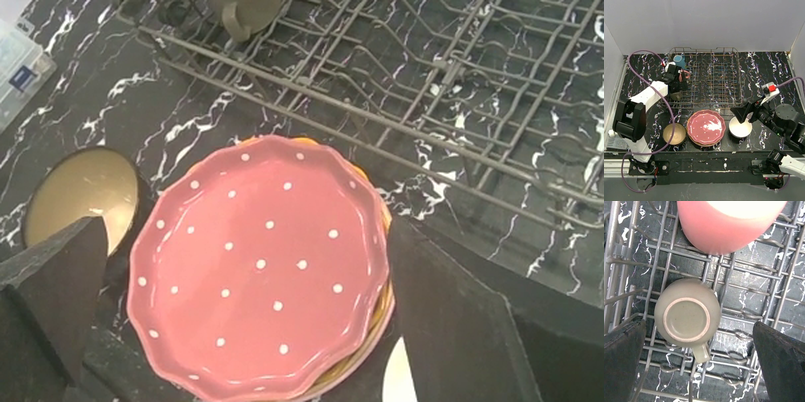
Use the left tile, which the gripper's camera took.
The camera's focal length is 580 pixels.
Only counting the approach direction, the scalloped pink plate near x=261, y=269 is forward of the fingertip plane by 121 mm.
